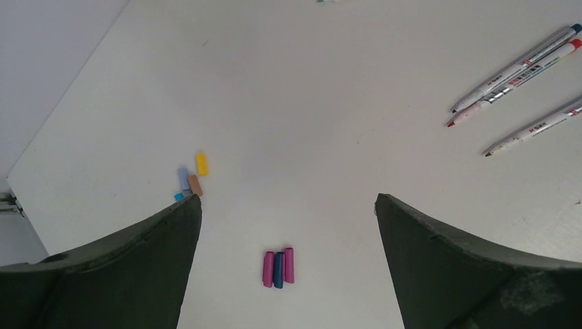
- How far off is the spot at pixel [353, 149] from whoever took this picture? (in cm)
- 34.6 cm
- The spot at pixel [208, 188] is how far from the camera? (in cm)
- 40.7 cm
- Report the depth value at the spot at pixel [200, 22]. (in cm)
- 43.0 cm
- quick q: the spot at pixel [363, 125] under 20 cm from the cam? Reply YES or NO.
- NO
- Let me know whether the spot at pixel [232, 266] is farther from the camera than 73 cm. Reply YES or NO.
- NO
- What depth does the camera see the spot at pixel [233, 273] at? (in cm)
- 38.6 cm
